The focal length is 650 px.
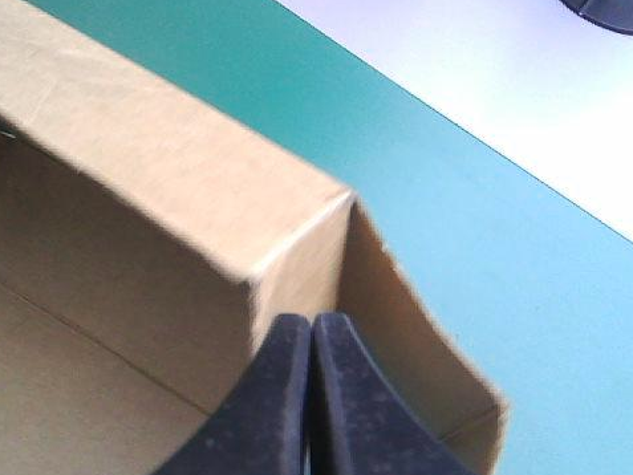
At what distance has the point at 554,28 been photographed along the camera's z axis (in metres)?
1.786

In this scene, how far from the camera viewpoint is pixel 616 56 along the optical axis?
1776 mm

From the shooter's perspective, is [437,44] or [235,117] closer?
[235,117]

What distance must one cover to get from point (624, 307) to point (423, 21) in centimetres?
125.1

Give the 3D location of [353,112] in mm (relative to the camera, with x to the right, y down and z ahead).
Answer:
(39, -131, 675)

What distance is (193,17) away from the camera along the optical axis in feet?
2.270

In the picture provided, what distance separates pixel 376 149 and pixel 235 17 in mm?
219

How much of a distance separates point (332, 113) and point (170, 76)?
168mm

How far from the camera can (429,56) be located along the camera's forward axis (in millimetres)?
1652

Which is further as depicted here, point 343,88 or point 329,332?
point 343,88

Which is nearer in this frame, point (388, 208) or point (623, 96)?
point (388, 208)

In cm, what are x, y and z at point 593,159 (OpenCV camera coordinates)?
(66.5, -18.8, 158.8)

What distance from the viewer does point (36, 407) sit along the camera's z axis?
43.2 centimetres

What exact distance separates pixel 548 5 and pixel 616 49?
0.719 feet

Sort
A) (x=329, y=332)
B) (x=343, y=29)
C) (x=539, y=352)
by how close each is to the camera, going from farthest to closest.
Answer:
1. (x=343, y=29)
2. (x=539, y=352)
3. (x=329, y=332)

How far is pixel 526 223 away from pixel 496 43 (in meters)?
1.210

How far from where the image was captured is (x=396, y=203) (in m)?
0.630

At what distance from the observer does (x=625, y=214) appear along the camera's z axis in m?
1.527

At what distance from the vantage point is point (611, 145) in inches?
63.78

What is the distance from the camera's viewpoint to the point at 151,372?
45.8 cm

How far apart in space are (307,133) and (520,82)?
1182 mm

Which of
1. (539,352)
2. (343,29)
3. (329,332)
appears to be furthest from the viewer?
(343,29)

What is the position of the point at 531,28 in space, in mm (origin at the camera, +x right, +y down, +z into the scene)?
(585, -570, 1770)
